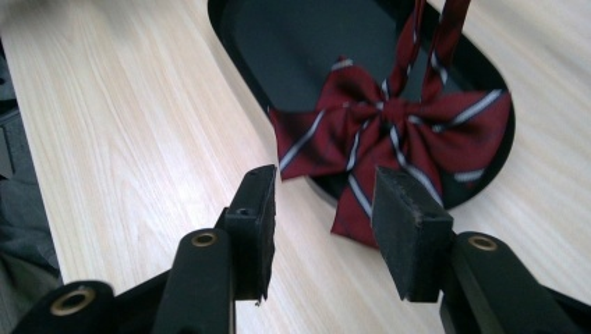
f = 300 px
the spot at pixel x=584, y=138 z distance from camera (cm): 21
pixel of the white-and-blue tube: Not in frame.
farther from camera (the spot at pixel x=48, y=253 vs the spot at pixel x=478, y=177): spot at pixel x=48, y=253
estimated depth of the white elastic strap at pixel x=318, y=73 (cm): Not found.
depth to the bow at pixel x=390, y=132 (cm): 20
